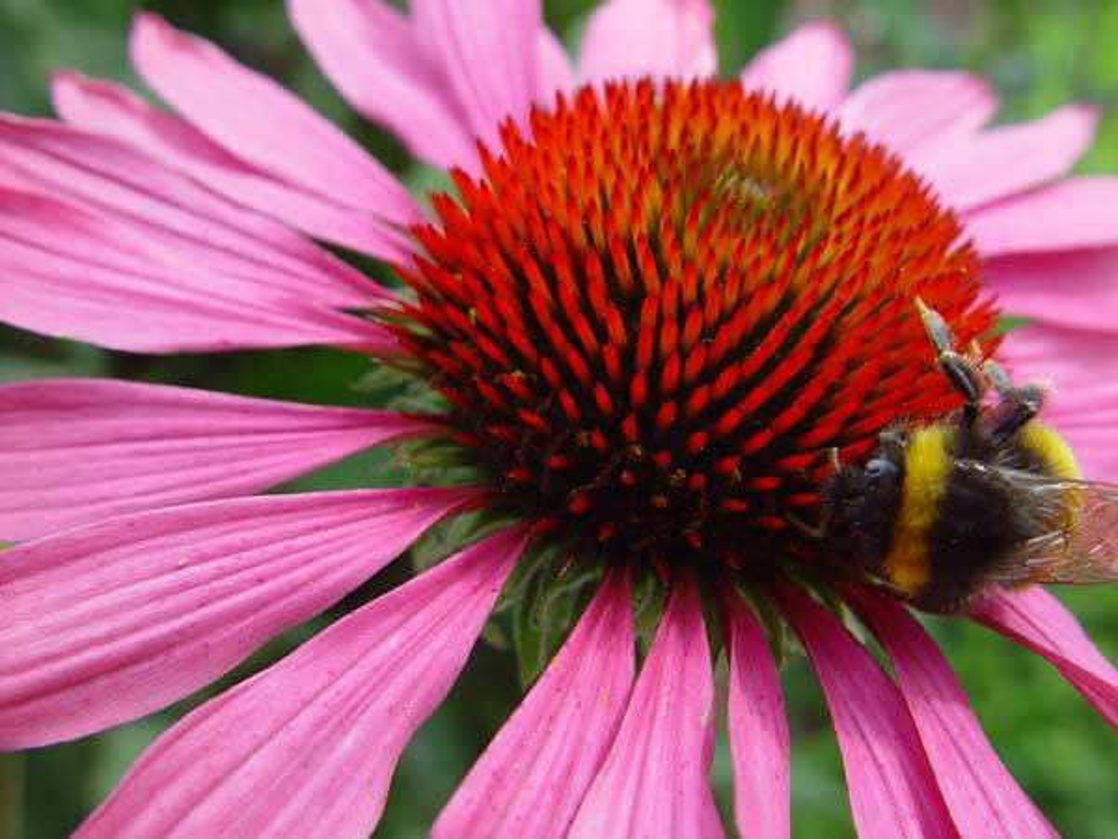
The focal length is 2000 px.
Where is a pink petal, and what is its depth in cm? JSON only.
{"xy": [220, 165], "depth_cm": 12.8}
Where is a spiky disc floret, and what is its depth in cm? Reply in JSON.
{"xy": [681, 312], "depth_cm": 11.5}
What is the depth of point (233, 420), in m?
0.112
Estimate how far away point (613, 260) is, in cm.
11.5
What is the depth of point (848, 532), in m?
0.108
